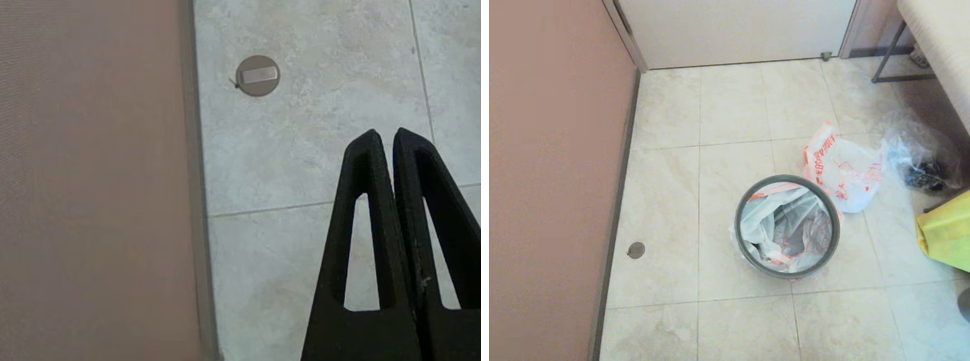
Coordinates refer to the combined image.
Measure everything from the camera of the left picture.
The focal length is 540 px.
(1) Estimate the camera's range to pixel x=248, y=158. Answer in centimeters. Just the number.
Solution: 69.9
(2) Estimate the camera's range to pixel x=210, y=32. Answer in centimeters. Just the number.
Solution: 73.7
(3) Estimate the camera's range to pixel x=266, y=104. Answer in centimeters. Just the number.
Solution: 70.7
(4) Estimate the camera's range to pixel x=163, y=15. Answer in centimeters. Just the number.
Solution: 63.6
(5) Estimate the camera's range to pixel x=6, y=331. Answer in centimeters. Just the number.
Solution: 34.2
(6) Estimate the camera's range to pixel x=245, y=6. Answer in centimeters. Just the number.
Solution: 73.8
